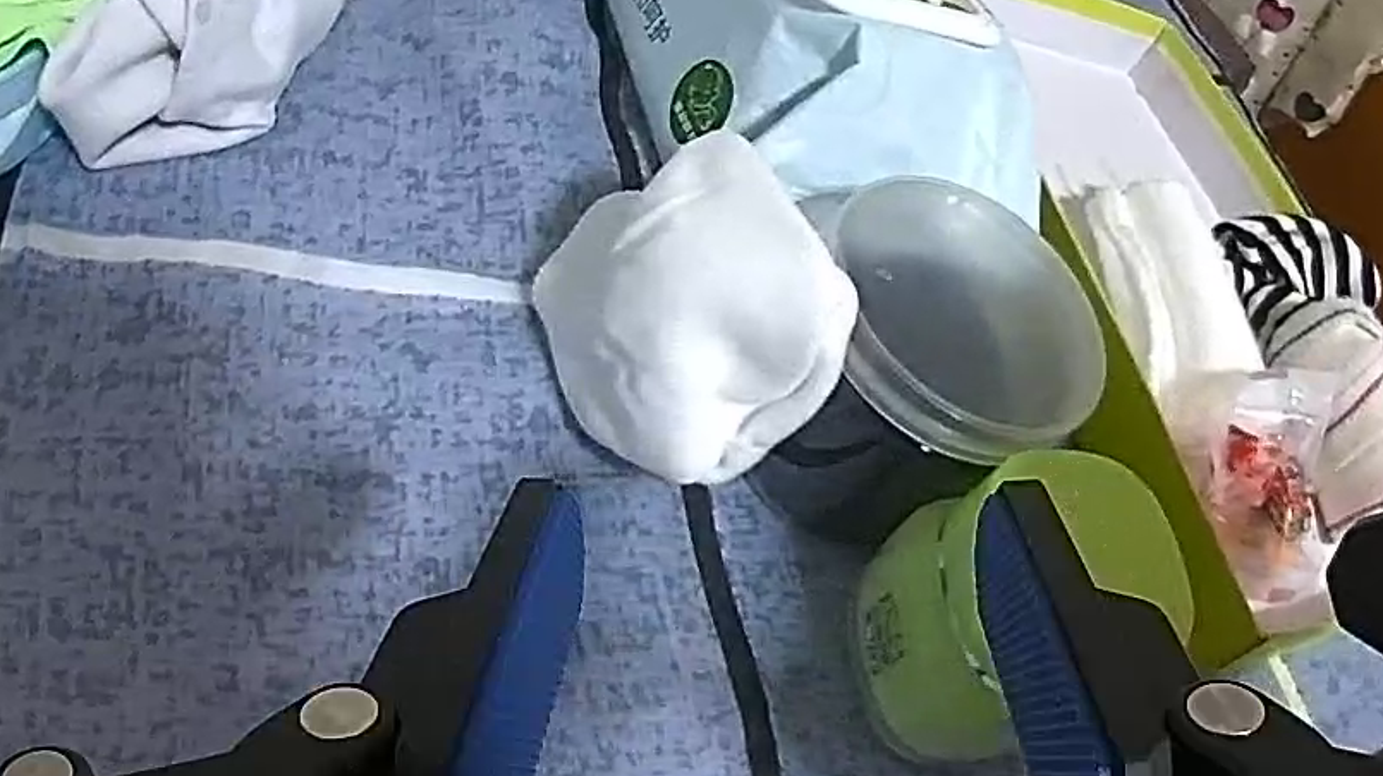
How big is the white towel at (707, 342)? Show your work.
Actual size ≈ 6.1 cm
Edge pixels: (607, 198), (776, 442)
Size in pixels = sqrt((776 - 607)^2 + (442 - 198)^2) = 297 px
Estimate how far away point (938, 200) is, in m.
0.24
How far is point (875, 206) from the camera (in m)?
0.23
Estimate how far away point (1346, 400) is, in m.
0.30
